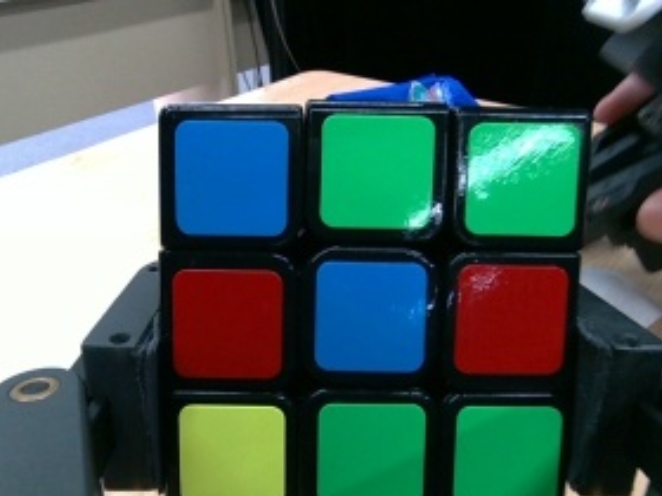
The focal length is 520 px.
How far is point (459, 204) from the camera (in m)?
0.073
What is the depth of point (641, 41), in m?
0.181
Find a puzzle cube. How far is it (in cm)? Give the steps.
Position in the image: (372, 308)
Edge pixels: (161, 308), (575, 308)
Size in pixels = 575 − 161 = 414 px
Actual size ≈ 6.0 cm
Distance = focal length × actual size / size in pixels = 520 × 6.0 / 414 = 7.5 cm
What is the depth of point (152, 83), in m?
1.691
